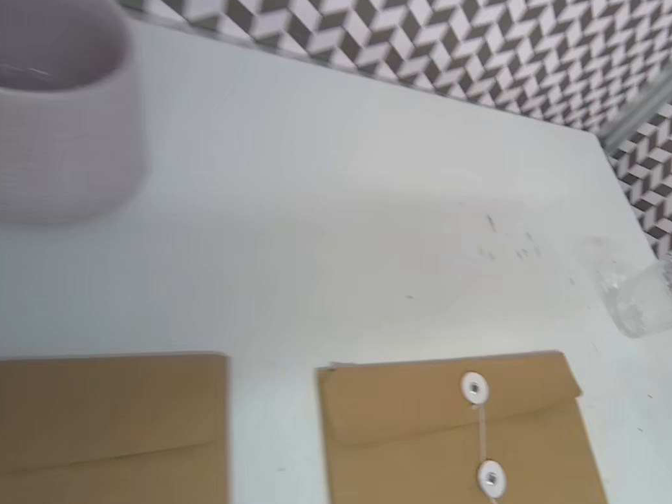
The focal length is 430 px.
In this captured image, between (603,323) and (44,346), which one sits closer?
(44,346)

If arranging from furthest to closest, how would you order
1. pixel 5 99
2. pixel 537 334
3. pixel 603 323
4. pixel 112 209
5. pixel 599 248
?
pixel 599 248, pixel 603 323, pixel 537 334, pixel 112 209, pixel 5 99

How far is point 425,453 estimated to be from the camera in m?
0.29

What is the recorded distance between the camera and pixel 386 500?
0.891 feet

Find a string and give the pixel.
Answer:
(483, 431)

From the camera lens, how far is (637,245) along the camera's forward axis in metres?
0.55

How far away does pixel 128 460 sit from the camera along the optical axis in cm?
24.8

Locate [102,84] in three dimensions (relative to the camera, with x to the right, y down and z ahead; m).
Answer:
(-0.103, -0.072, 0.246)

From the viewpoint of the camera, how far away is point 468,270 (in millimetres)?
394

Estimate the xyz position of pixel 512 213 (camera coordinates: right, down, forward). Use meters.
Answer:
(0.200, -0.041, 0.462)

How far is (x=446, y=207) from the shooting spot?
0.43 meters

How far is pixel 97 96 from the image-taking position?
24.6cm

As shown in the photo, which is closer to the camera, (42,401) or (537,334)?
(42,401)

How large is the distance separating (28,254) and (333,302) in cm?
16.7

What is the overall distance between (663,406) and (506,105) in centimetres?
40.7

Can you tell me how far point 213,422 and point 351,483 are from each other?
0.09 meters

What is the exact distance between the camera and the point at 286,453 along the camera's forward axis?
27.1 centimetres

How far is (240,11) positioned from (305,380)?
303 millimetres
